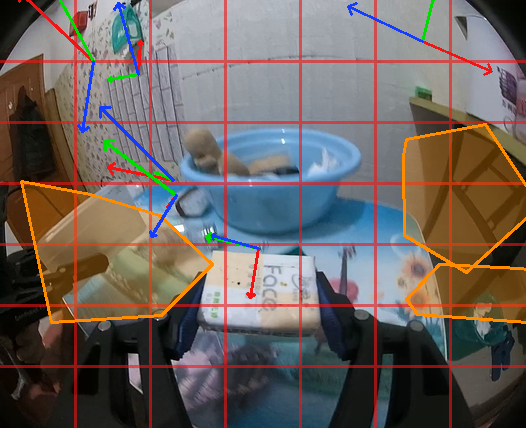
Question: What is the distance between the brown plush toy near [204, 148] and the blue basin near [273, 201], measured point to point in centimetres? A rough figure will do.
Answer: About 13 cm

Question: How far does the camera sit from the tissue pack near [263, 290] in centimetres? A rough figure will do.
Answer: About 10 cm

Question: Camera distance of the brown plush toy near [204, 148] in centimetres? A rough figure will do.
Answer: About 26 cm

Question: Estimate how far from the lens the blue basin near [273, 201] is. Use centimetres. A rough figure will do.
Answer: About 21 cm

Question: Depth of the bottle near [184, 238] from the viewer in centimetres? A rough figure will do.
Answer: About 23 cm

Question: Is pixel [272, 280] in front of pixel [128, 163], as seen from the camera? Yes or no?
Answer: Yes

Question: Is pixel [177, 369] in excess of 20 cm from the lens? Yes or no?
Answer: No

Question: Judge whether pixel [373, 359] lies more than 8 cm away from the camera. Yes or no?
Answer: No

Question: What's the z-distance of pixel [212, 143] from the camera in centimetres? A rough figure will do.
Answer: About 27 cm

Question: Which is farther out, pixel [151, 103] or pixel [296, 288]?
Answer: Pixel [151, 103]

